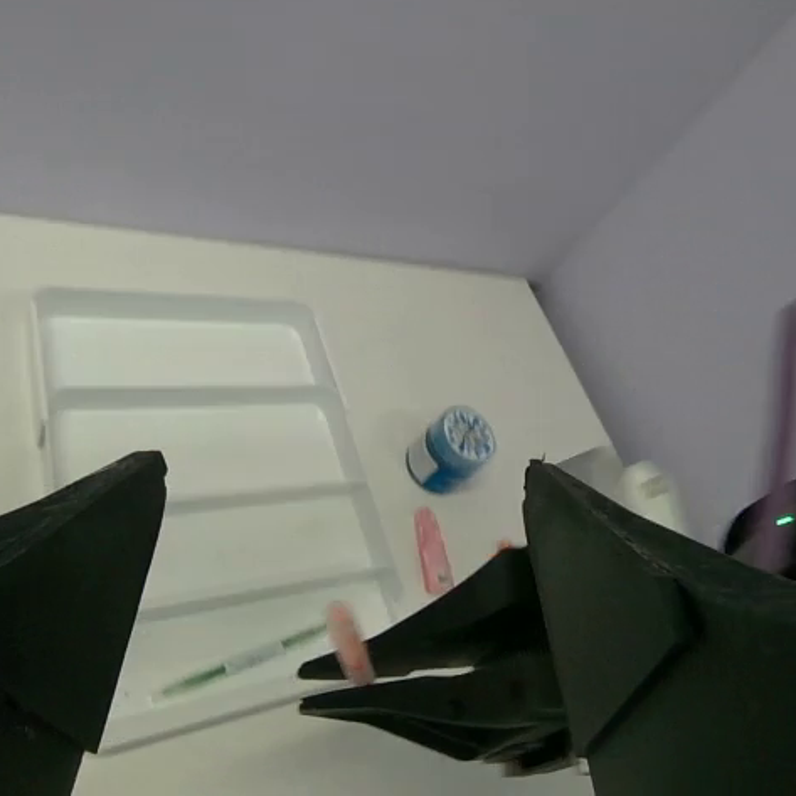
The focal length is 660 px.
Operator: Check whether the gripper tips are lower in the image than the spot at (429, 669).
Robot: No.
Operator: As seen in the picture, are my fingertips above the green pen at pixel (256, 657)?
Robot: Yes.
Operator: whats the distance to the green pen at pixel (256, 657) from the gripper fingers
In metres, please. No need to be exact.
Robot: My estimate: 0.40 metres.
